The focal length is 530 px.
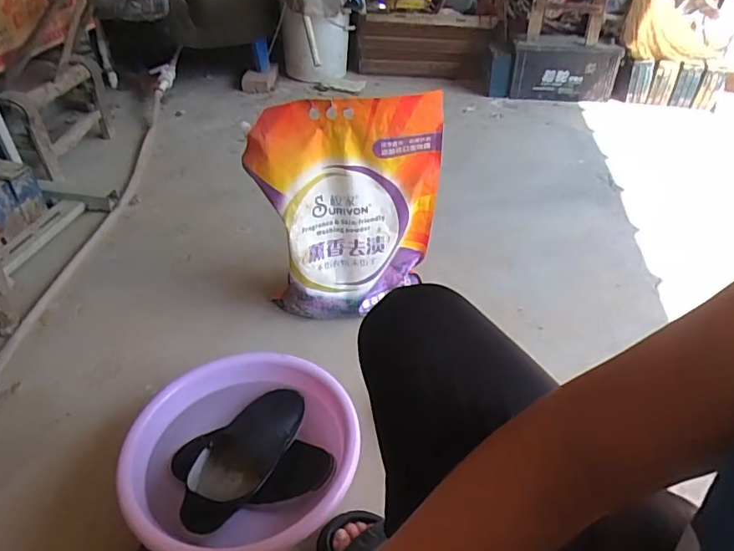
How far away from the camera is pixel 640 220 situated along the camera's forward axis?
6.135 feet

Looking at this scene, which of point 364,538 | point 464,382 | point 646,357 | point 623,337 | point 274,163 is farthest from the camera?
point 623,337

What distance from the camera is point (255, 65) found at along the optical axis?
2.349 meters

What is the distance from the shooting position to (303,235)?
101.0 centimetres

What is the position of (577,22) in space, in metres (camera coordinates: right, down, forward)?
(0.871, -1.046, 2.186)

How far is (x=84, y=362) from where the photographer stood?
42.68 inches

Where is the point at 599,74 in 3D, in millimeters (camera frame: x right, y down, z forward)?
(964, -831, 2185)

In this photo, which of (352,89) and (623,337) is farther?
(352,89)

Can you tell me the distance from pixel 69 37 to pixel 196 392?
1.300 m

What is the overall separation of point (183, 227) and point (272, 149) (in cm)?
60.1

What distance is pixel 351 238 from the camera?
104.0cm

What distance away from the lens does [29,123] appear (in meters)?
1.537

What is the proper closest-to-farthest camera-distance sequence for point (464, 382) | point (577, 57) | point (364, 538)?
point (464, 382)
point (364, 538)
point (577, 57)

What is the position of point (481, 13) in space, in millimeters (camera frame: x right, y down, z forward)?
(508, -1164, 2356)

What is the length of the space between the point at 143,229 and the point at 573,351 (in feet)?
3.768

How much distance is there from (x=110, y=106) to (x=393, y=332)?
207.4cm

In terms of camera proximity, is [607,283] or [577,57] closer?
[607,283]

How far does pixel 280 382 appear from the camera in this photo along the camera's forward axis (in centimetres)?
90.5

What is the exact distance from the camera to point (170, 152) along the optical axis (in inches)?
72.14

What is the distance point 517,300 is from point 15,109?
1.444 m

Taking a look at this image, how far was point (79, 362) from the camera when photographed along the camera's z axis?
3.557ft

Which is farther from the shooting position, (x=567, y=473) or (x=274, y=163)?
(x=274, y=163)

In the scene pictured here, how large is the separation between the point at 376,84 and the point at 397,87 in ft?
0.425
